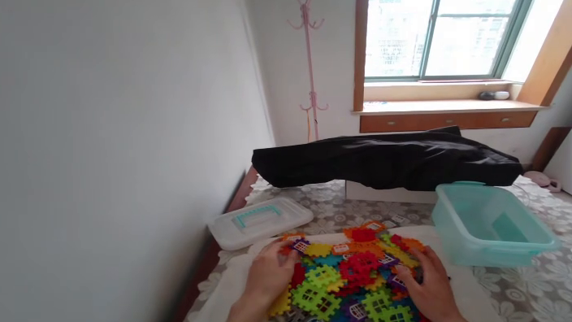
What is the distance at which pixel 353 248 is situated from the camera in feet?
1.634

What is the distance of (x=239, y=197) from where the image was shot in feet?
2.810

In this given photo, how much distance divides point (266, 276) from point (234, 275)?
0.130m

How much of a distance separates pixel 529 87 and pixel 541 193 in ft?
6.582

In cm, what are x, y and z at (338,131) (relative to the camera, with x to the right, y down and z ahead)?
(38.6, -28.3, 187.1)

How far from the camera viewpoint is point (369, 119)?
1.965 metres

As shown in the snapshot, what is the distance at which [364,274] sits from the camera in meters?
0.411

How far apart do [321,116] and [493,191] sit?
1.375 m

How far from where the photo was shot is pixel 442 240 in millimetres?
514

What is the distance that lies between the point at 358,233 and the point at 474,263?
0.849 ft

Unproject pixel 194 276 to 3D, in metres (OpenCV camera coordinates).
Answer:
(-0.193, 0.324, 0.556)

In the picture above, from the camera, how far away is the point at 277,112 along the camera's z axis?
6.086 ft

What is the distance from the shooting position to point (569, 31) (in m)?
1.598

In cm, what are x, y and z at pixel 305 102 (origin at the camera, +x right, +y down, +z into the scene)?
(13.7, -48.6, 174.9)

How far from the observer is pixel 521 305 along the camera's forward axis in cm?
34.0

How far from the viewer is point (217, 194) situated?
0.839m
